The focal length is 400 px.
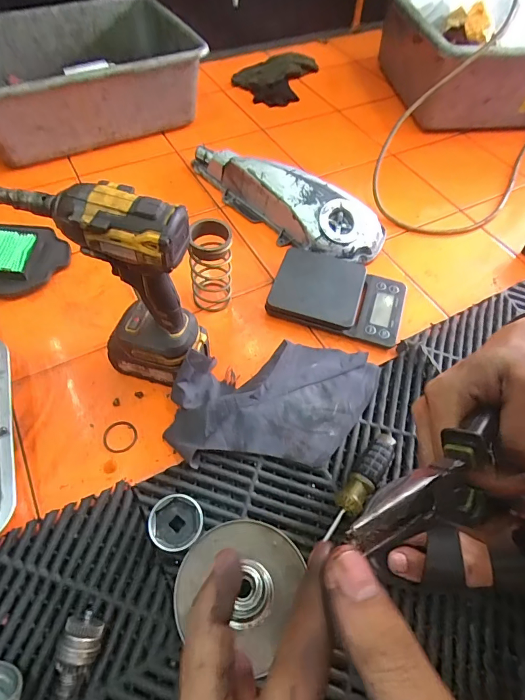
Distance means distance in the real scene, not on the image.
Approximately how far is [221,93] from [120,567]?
97.9cm

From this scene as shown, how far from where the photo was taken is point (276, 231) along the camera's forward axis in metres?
0.684

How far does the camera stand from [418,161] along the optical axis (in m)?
0.852

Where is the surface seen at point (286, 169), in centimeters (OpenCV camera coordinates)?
(3.9, -29.7, 66.9)

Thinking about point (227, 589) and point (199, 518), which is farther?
point (199, 518)

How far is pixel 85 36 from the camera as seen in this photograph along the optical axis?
916mm

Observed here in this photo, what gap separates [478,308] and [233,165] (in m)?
0.458

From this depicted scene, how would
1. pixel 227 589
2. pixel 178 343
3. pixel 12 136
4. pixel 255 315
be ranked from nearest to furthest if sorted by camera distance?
1. pixel 227 589
2. pixel 178 343
3. pixel 255 315
4. pixel 12 136

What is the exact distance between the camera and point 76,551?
41.2 centimetres

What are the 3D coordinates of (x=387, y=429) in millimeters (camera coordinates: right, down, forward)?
(157, 100, 510)

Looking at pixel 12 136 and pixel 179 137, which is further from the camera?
pixel 179 137

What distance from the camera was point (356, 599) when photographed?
0.393ft

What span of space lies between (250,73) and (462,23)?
0.451 m

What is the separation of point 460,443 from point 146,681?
0.354 m

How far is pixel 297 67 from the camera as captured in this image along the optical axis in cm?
97.6

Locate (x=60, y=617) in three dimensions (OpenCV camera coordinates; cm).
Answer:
(-19.4, 25.6, 38.0)

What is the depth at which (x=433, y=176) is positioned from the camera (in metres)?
0.853

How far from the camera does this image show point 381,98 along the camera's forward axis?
0.955m

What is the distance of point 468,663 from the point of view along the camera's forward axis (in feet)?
1.249

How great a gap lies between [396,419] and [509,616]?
0.226 meters

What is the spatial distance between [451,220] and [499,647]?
63.3 centimetres

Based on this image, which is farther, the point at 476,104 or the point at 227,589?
the point at 476,104

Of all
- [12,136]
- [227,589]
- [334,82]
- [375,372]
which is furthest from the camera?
[334,82]
